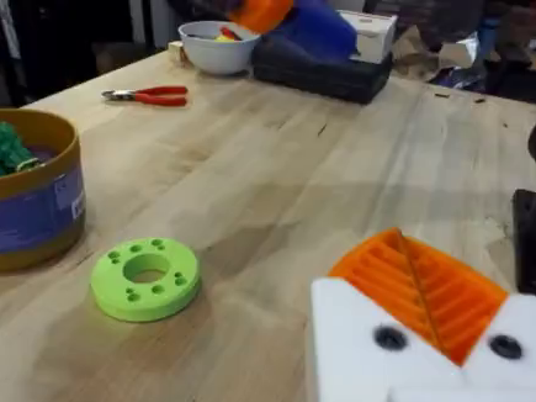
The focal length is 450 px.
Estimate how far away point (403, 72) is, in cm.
149.2
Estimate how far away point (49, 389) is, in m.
0.306
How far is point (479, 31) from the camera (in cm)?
162.0
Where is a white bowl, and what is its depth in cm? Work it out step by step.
Pixel: (221, 57)
Endpoints: (184, 48), (253, 48)
Apparent span = 253 - 184 = 69 px
True span ≈ 12.3 cm
Depth = focal length · true span / apparent span = 450 · 12.3 / 69 = 80.2 cm
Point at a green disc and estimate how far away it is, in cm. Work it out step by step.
Pixel: (147, 273)
Endpoints: (91, 279), (198, 279)
Apparent span = 198 - 91 = 107 px
True span ≈ 8.6 cm
Depth = focal length · true span / apparent span = 450 · 8.6 / 107 = 36.2 cm
